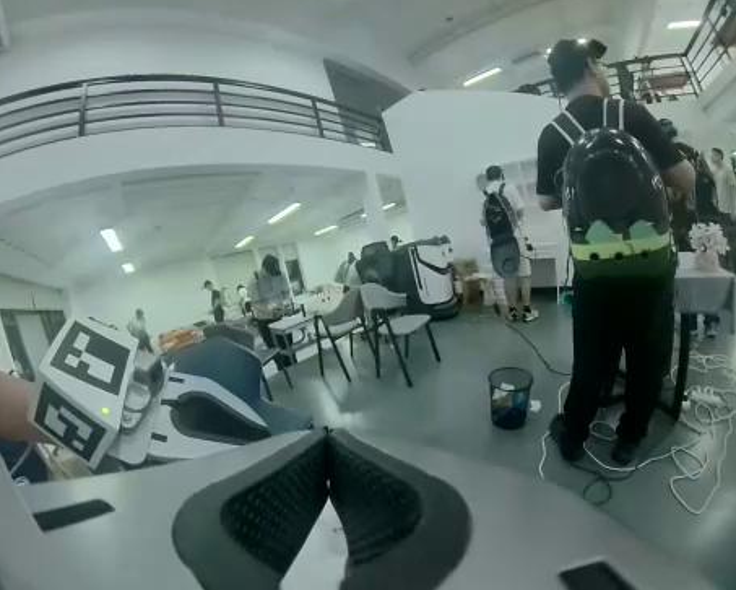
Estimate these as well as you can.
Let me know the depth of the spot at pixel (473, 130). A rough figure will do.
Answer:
368 centimetres
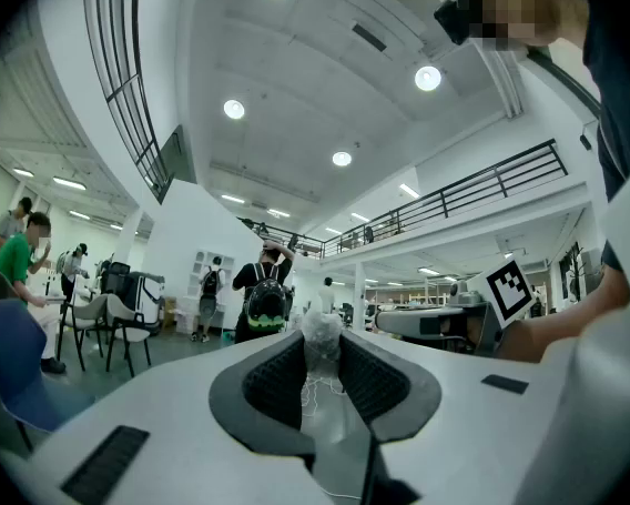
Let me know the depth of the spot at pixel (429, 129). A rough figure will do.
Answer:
376 centimetres
